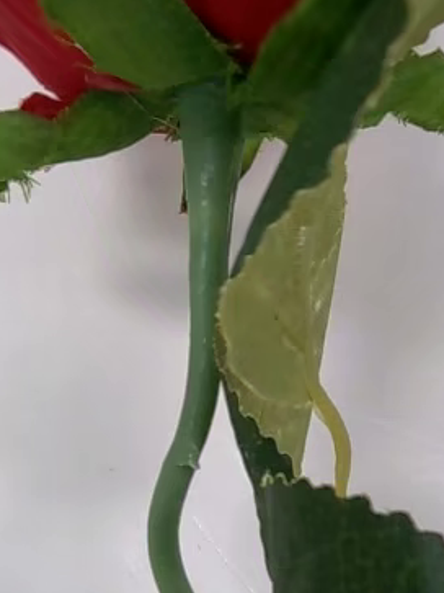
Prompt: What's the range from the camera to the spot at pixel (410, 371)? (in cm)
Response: 13.6 centimeters

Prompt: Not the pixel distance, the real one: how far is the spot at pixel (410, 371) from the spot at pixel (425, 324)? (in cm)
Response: 1.1 centimeters

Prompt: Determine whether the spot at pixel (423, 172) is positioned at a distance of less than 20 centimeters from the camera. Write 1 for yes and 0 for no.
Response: 1

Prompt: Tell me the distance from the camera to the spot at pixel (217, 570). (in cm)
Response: 13.7 centimeters

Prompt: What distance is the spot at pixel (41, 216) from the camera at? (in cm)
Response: 13.9 centimeters

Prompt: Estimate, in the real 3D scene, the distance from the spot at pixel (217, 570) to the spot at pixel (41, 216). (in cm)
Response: 8.6 centimeters

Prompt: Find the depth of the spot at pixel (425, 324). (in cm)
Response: 13.6 centimeters

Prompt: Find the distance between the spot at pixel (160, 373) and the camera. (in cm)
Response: 13.8 centimeters

